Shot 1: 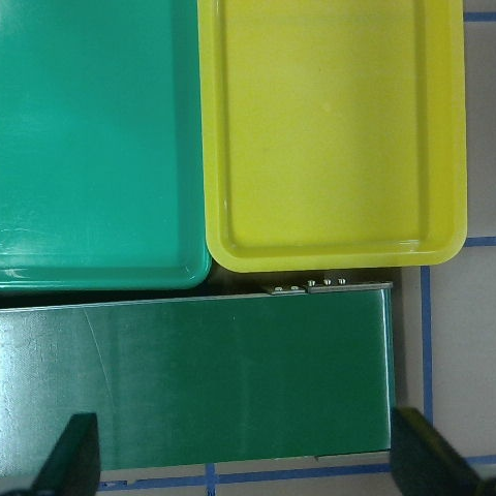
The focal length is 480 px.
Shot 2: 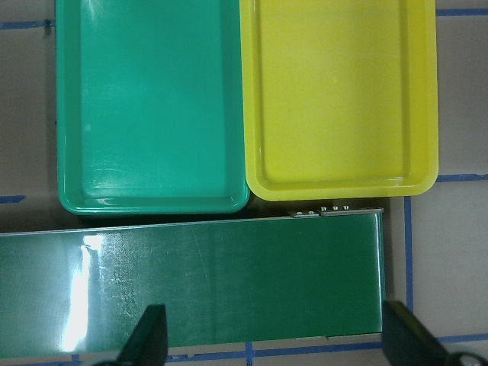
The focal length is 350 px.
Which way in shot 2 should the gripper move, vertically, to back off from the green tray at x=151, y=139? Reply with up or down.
down
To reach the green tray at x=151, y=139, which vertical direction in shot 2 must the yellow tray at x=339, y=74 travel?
down
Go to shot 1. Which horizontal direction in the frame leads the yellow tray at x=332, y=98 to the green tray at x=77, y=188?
left
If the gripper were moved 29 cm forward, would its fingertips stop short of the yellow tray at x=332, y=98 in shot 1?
Yes.
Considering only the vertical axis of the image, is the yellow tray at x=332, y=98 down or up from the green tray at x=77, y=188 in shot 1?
up
